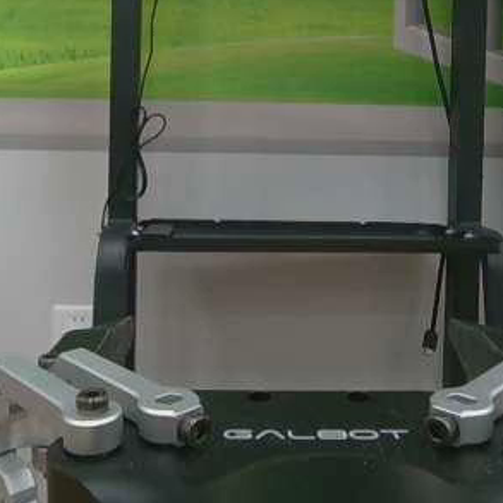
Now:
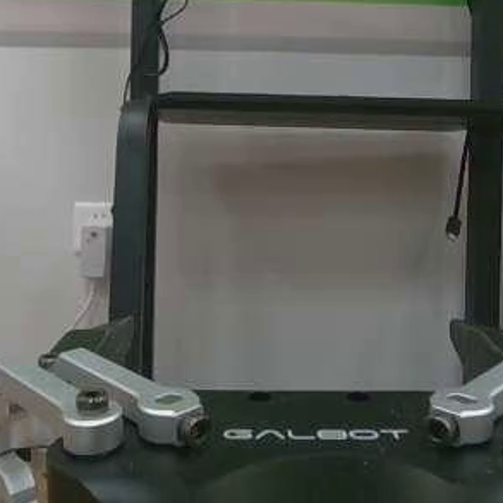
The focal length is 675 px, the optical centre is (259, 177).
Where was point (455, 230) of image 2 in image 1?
[432, 344]
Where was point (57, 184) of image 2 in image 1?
[35, 287]
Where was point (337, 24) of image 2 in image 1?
[316, 126]
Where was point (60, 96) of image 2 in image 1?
[38, 199]
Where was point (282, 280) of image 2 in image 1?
[261, 380]
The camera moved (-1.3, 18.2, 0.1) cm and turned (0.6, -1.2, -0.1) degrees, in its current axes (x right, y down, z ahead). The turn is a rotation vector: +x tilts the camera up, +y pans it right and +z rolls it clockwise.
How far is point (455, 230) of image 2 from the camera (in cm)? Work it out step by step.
In image 1: (432, 344)
Lens distortion: small
Corrected for the turn = (432, 344) rotated by (-0.6, 1.2, 0.1) degrees = (447, 353)
Disparity in y = 353 - 230 = 123 px
Pixels from centre = 353 - 177 = 176 px
Depth = (focal length * move down - pixels from centre * move ahead) / disparity = (675 * 18.2 - 176 * 0.1) / 123 = (12285 - 17.6) / 123 = 12267.4 / 123 = 99.7 cm
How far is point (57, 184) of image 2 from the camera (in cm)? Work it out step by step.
In image 1: (35, 287)
Lens distortion: small
Corrected for the turn = (35, 287) rotated by (-0.6, 1.2, 0.1) degrees = (50, 293)
Disparity in y = 293 - 184 = 109 px
Pixels from centre = 293 - 177 = 116 px
Depth = (focal length * move down - pixels from centre * move ahead) / disparity = (675 * 18.2 - 116 * 0.1) / 109 = (12285 - 11.6) / 109 = 12273.4 / 109 = 112.6 cm
